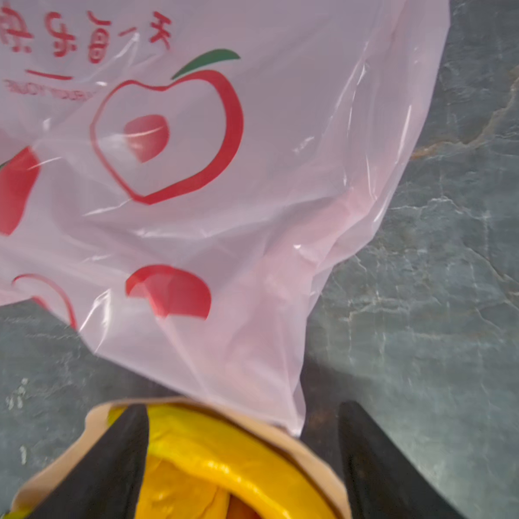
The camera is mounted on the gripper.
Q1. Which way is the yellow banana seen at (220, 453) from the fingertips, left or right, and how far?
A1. Left 0.7 cm

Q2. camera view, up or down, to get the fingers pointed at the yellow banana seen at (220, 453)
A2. Down

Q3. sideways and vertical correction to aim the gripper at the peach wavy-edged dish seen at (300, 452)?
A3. Right 3.6 cm; down 7.1 cm

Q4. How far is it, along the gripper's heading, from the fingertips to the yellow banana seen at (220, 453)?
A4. 3.3 cm

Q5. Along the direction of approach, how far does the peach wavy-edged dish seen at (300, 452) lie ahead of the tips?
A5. 3.2 cm

